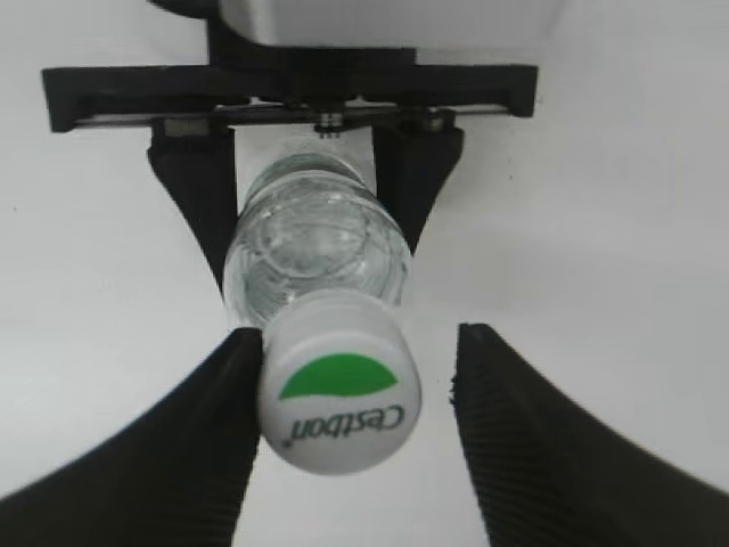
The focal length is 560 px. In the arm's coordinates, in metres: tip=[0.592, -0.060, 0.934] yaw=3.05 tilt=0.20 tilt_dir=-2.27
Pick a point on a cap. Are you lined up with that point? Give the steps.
Cap: pixel (336, 380)
Spot straight below the gripper: (361, 369)
Gap right in the image: about -0.006 m
Gap up in the image: about 0.004 m
Image right, in the arm's axes = (cos(yaw), sin(yaw)) = (cos(3.05), sin(3.05)) = (-0.996, 0.091)
Image up, in the arm's axes = (-sin(yaw), cos(yaw)) = (-0.091, -0.996)
Move = gap right * image right + gap up * image up = -0.006 * (-0.996, 0.091) + 0.004 * (-0.091, -0.996) = (0.006, -0.005) m
New position = tip + move = (0.592, -0.060) + (0.006, -0.005) = (0.598, -0.065) m
Length of the move = sqrt(0.006^2 + (-0.005)^2) = 0.008 m
Lined up (within 0.02 m)? 0.008 < 0.02, so yes
